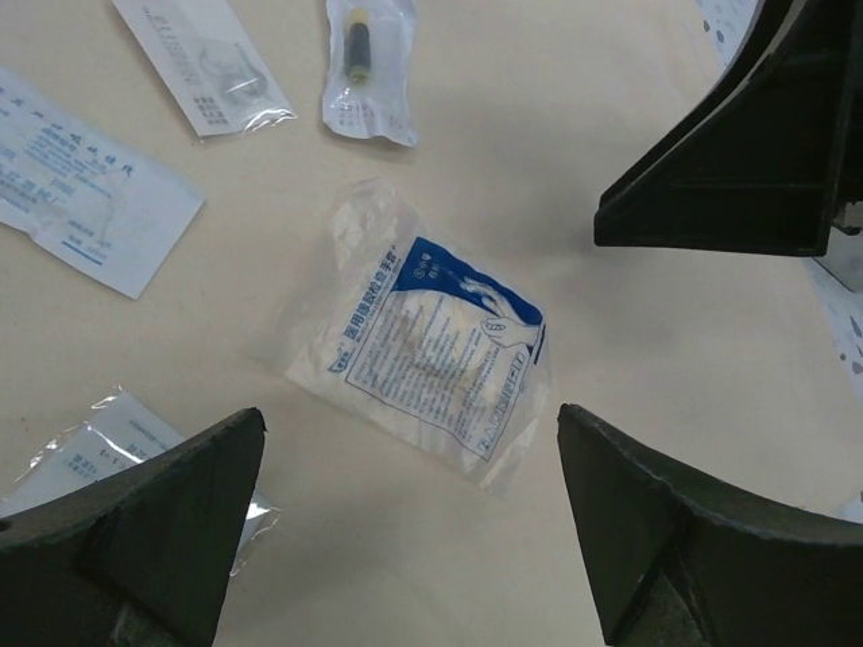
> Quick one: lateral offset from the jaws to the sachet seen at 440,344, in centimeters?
0.9 cm to the right
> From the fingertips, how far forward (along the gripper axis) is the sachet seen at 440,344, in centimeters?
approximately 7.5 cm
